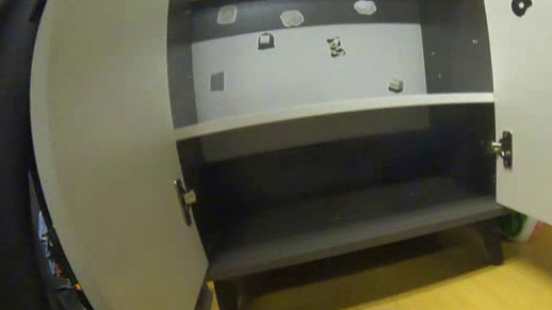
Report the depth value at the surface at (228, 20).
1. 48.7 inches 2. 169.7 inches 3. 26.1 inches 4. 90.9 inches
3
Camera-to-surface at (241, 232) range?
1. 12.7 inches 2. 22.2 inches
2
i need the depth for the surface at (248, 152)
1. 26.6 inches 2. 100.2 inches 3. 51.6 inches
1
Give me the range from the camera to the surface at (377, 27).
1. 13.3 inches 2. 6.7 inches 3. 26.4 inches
3
